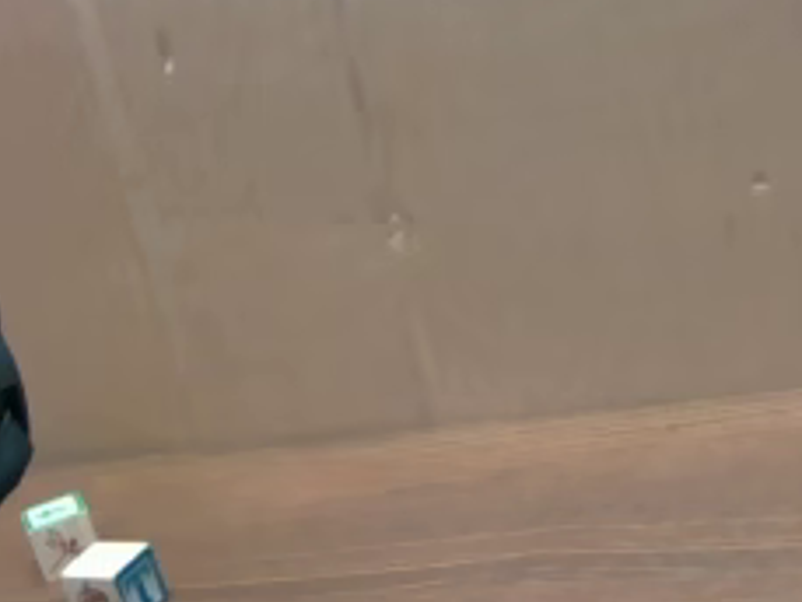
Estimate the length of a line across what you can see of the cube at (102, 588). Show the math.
Physical size ≈ 4.5 cm
Opposite edges: (64, 588), (166, 588)
Size in the image = 166 − 64 = 102 px
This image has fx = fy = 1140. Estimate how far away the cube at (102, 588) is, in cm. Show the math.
Depth = focal length × physical size / size in the image = 1140 × 4.5 / 102 = 50.3 cm
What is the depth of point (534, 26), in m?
0.551
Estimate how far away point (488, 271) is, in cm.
61.4
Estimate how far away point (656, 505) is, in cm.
52.8
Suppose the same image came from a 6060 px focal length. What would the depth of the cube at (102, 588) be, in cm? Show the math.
Depth = focal length × physical size / size in the image = 6060 × 4.5 / 102 = 267.4 cm
